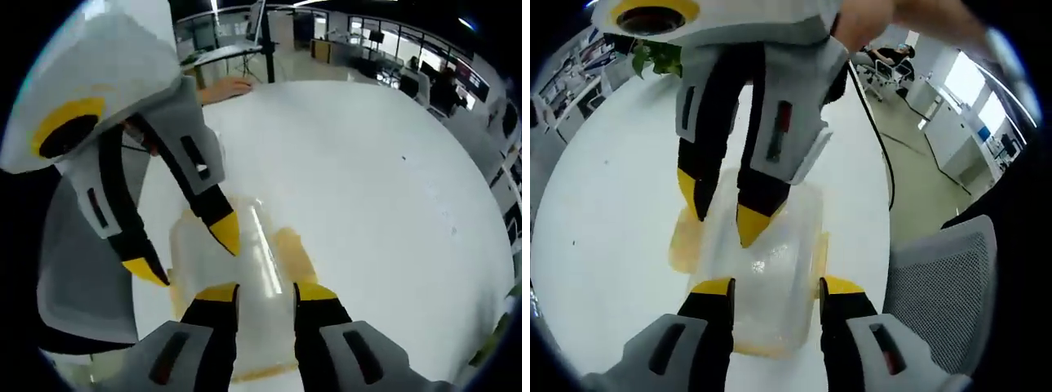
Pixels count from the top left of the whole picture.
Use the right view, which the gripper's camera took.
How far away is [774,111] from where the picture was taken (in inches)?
2.46

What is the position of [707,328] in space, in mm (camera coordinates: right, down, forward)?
(-30, 50, 48)

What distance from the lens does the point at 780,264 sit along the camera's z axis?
0.662ft

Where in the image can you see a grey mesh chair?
[938, 286]

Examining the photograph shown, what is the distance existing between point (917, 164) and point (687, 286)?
2198 mm

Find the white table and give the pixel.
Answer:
(612, 213)

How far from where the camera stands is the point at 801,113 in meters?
0.06

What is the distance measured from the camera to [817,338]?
160 mm

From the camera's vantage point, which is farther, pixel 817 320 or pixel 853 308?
pixel 817 320

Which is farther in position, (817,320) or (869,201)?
(869,201)

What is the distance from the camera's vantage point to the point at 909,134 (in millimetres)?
1798

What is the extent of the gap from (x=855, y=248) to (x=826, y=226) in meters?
0.05

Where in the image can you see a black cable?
(880, 139)

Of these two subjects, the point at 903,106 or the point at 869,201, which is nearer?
the point at 869,201

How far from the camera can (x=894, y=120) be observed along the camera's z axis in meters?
1.89

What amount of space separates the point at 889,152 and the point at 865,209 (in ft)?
5.50

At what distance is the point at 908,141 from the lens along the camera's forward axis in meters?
1.72

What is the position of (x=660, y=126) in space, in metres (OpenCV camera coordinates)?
(-0.286, -0.163, 0.293)

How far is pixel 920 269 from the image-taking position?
18.5 cm

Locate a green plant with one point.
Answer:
(656,57)

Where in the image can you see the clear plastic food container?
[771, 261]

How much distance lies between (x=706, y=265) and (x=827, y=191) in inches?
7.94
